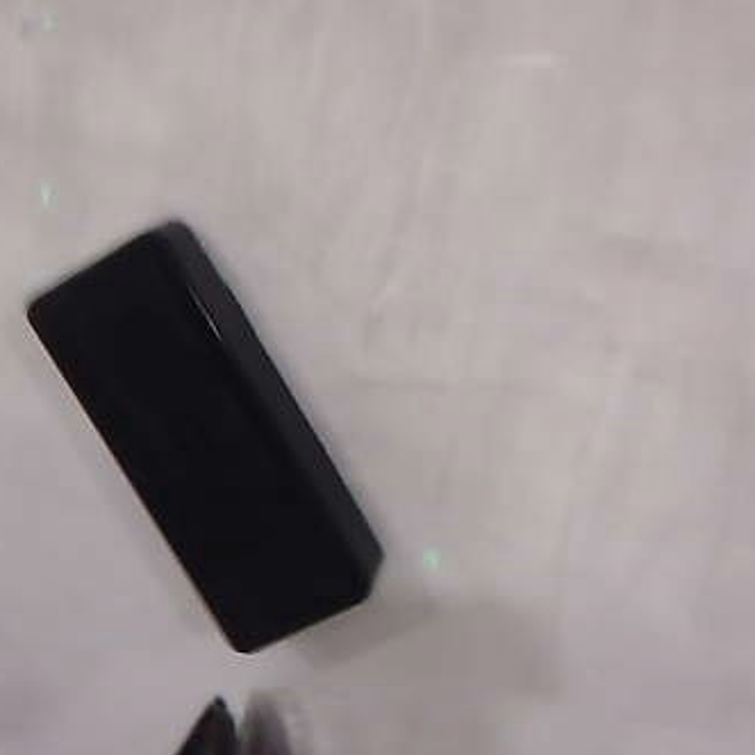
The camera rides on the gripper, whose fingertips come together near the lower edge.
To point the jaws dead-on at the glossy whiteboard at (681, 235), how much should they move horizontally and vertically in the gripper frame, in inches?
Go 4.0 in to the right and 1.8 in down.

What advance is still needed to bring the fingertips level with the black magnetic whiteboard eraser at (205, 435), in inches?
Roughly 6.7 in ahead of the tips.

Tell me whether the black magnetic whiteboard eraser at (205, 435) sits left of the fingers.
Yes

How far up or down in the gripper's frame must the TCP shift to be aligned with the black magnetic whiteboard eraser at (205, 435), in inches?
Shift 4.0 in down.

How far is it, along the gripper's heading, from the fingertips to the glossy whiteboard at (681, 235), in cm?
Around 19.1 cm to go.

